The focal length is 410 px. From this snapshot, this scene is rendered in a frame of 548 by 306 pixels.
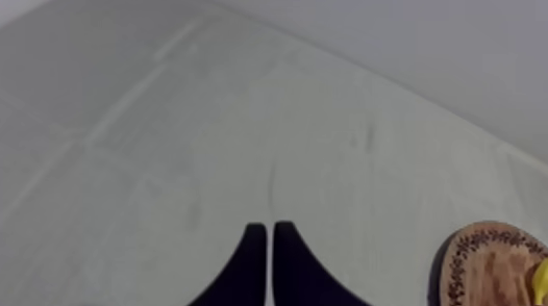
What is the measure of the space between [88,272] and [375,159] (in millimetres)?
347

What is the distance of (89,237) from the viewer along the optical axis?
298 millimetres

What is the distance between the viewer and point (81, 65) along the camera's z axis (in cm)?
46.1

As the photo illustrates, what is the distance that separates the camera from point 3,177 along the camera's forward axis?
1.024 feet

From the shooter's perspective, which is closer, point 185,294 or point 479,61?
point 185,294

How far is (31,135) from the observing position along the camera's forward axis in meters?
0.36

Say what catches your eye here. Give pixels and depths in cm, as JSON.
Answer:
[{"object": "wooden board", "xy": [478, 276], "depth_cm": 37.1}]

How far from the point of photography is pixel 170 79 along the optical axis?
48.4 cm

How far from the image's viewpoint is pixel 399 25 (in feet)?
2.02

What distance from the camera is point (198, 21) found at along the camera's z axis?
2.013ft

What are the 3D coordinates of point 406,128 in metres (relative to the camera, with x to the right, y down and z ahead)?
(0.192, -0.035, 0.562)

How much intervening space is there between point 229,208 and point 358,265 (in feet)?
0.42

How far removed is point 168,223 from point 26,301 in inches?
5.44

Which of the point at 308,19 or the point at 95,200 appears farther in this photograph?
the point at 308,19

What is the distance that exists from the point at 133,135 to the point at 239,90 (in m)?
0.16

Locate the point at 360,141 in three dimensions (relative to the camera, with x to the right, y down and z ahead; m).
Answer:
(0.110, -0.015, 0.503)

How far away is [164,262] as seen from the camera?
0.30 meters

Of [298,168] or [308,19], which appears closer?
[298,168]
